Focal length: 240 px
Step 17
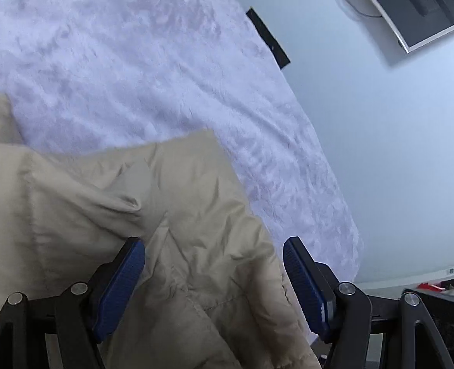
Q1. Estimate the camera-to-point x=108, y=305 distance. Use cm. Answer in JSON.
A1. {"result_cm": 7.0}

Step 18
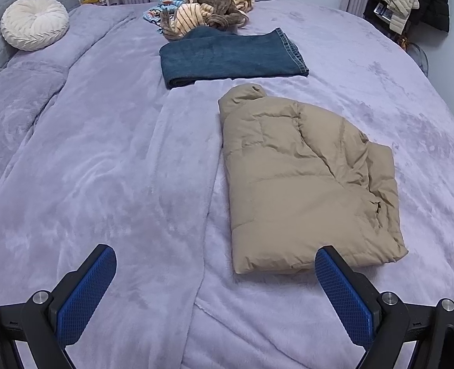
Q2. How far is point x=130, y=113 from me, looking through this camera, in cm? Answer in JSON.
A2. {"result_cm": 52.6}

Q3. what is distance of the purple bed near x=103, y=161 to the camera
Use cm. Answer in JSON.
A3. {"result_cm": 45.0}

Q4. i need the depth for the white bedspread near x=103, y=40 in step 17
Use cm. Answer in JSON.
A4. {"result_cm": 26.4}

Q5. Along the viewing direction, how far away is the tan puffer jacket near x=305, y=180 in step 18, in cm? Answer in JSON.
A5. {"result_cm": 33.3}

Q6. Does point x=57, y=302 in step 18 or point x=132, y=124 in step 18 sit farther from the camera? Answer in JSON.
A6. {"result": "point x=132, y=124 in step 18"}

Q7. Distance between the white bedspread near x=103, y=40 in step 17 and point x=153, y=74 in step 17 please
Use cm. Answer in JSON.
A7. {"result_cm": 9.7}

